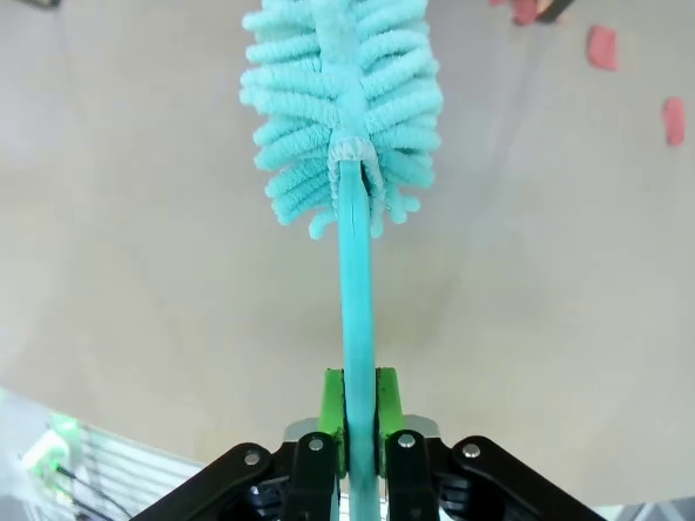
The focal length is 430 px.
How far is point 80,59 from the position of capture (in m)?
0.27

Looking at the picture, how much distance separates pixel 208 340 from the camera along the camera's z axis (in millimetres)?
310

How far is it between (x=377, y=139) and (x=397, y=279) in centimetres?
16.9

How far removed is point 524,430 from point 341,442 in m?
0.26

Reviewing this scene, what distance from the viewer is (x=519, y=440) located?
30.8 cm

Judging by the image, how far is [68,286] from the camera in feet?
1.03

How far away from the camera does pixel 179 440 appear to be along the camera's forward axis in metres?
0.33

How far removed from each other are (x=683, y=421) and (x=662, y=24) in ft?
1.16

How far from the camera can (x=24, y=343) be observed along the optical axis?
0.33 m

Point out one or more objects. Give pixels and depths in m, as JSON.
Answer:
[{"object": "teal duster", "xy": [343, 96], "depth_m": 0.124}]

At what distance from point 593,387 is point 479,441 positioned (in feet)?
0.85

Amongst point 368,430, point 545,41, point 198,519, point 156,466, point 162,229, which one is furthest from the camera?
point 156,466

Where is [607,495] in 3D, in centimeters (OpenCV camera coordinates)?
(25.7, 22.7, 31.4)

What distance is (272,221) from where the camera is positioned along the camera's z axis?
28.8 cm

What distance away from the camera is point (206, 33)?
0.26m

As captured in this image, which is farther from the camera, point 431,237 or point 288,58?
point 431,237

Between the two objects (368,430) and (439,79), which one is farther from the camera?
(439,79)

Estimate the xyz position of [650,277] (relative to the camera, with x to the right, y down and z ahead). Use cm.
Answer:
(23.8, 1.2, 27.3)
